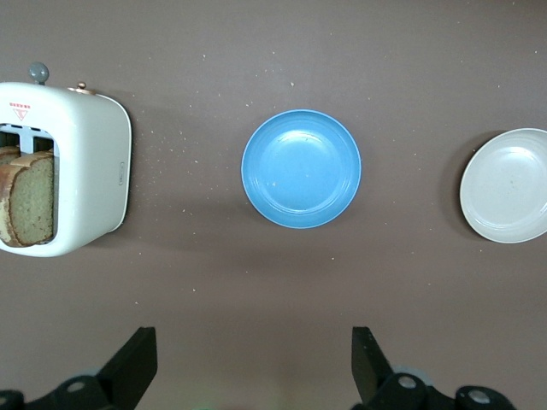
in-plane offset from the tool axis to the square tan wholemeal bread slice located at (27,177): left: 27.4cm, up: 7.9cm
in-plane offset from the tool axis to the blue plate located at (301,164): right: 5.2cm, up: 10.2cm
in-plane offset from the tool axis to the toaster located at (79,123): left: 23.7cm, up: 14.6cm
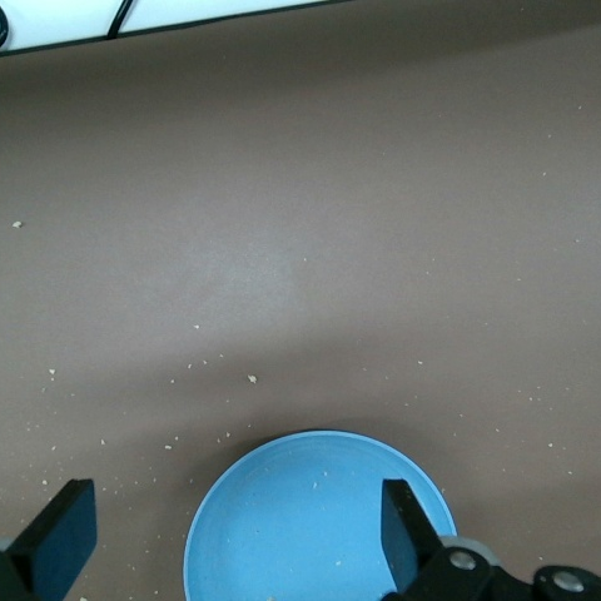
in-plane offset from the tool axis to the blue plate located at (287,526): right: 2.2cm, down: 12.0cm
